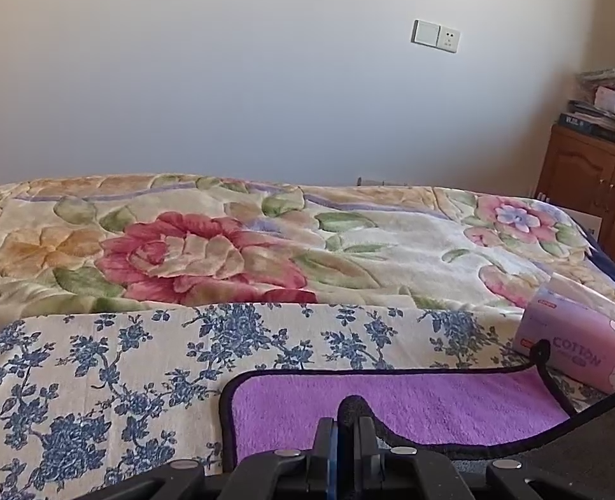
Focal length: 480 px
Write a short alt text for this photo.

A robot gripper faces a bed with floral covers, with a dark-edged cloth and a soft pack in front of a plain wall.

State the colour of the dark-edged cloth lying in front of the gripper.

The cloth is purple with a black edge.

The bed near (154, 235) or the blue-flowered cloth near (90, 388), which one's closer?

blue-flowered cloth

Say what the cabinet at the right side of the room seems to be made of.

Brown wood

Compute the depth of the surface at (281, 330) in camera coordinates. Use mm. Number only.

425

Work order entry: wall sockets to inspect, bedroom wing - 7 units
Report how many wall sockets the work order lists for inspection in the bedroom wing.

The work order lists 7 units for inspection.

Where along the depth axis is the point near (409, 401), counting from the camera (mm)? Number only.

341

Looking at this photo, what's the depth of the surface at (475, 200) (mm)? Number only.

933

